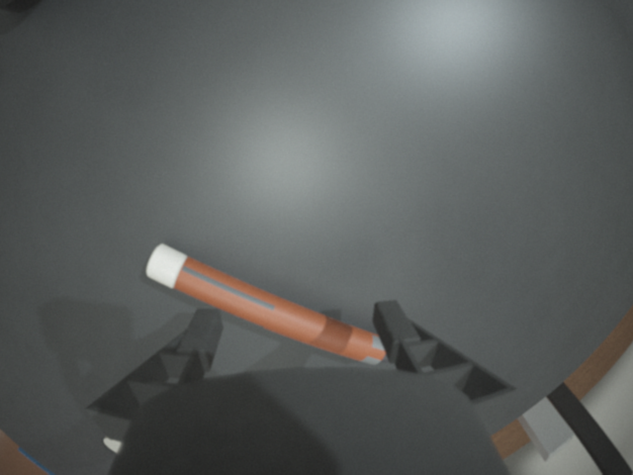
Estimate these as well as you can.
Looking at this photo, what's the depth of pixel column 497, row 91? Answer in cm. 11.3 centimeters
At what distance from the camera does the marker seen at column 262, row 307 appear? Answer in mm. 122 millimeters
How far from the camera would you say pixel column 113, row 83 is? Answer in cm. 9.3 centimeters
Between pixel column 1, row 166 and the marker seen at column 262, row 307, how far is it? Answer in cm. 18.7 centimeters
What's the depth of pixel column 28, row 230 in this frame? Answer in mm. 107 millimeters
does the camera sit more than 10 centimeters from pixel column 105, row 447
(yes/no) Yes
